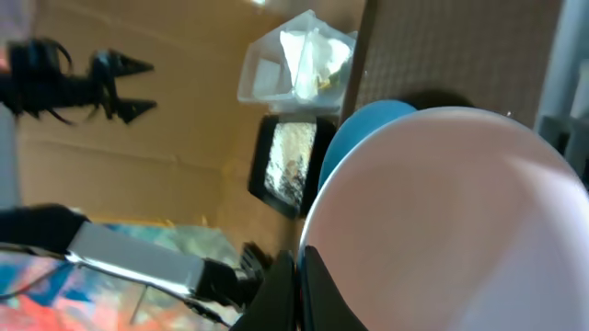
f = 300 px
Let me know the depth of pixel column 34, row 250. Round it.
40 centimeters.

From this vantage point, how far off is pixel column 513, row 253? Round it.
12 centimeters.

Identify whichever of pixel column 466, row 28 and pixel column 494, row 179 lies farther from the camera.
Pixel column 466, row 28.

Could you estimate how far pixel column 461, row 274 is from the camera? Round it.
13 centimeters.

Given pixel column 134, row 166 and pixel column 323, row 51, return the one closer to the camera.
Pixel column 323, row 51.

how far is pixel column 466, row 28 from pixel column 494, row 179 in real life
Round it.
27 centimeters.

